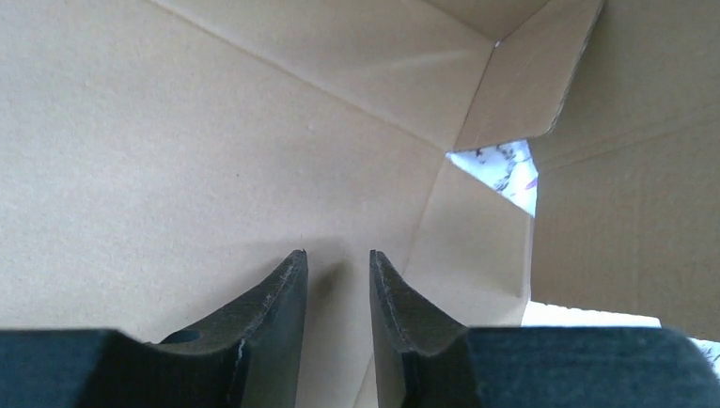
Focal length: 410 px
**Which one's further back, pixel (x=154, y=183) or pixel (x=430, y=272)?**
pixel (x=430, y=272)

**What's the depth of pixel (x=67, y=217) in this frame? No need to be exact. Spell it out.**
fourteen centimetres

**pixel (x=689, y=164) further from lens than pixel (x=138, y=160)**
no

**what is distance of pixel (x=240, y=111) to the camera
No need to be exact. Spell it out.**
sixteen centimetres

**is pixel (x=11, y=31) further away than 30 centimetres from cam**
no

